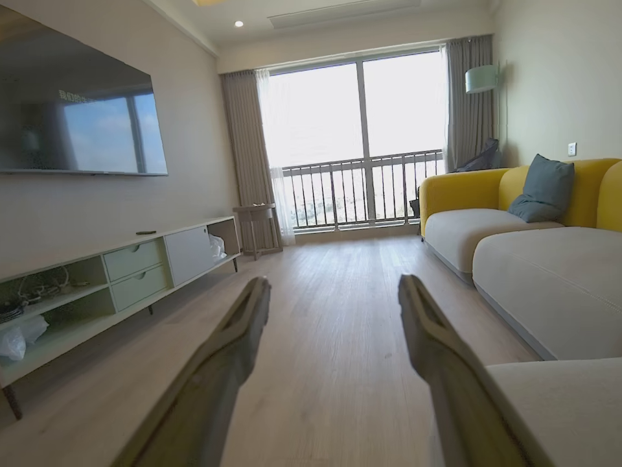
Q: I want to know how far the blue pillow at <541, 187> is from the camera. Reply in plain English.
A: Approximately 156 cm.
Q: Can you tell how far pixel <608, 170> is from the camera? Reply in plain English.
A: The camera is 131 cm from pixel <608, 170>.
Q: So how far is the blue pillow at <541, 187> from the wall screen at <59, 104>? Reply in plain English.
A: About 247 cm.
